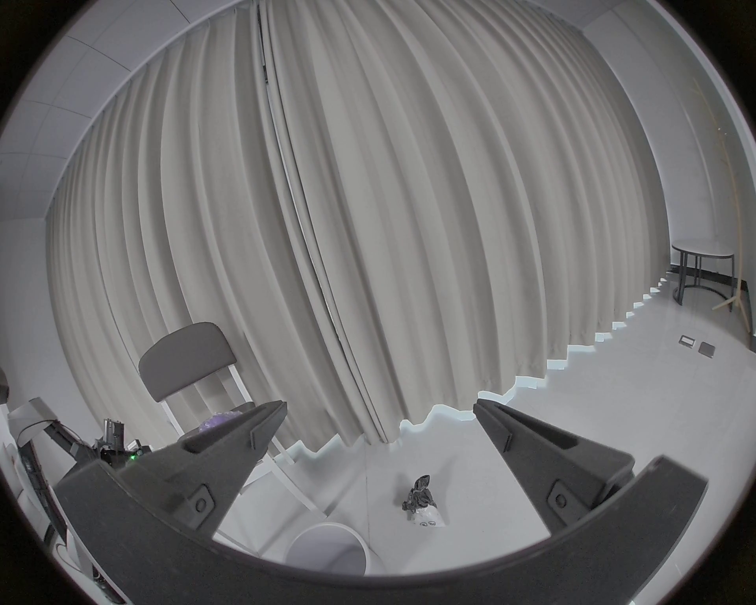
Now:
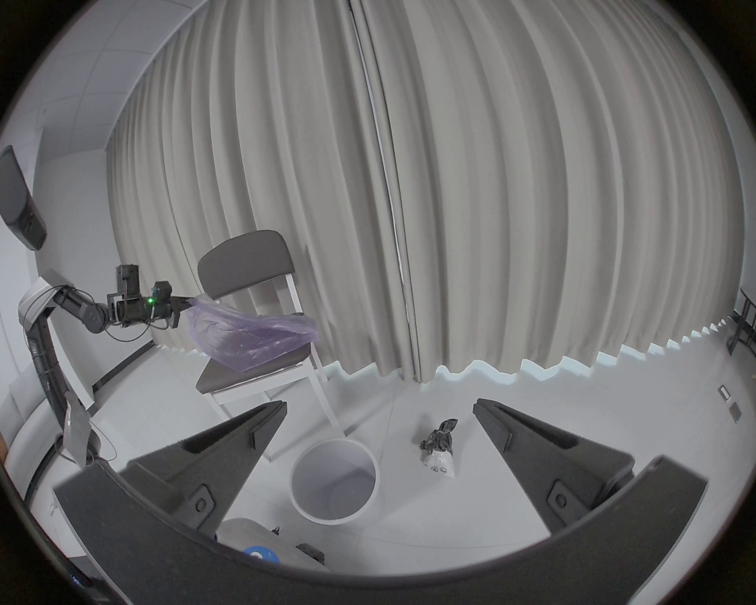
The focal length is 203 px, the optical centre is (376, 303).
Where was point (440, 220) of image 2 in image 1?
[368, 289]
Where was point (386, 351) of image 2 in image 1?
[345, 421]
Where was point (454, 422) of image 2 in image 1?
[426, 478]
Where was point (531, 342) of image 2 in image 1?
[482, 375]
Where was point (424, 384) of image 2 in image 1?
[391, 443]
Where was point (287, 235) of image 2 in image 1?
[223, 324]
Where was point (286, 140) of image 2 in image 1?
[211, 229]
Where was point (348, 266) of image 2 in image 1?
[288, 348]
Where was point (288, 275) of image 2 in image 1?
[231, 366]
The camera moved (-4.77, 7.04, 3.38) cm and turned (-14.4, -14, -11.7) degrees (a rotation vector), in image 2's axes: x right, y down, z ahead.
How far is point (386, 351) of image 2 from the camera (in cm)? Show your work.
In image 1: (345, 421)
Lens distortion: too large to triangulate
Estimated depth ≈ 93.9 cm
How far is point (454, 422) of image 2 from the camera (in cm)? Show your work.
In image 1: (426, 478)
Lens distortion: too large to triangulate
Estimated depth ≈ 52.6 cm
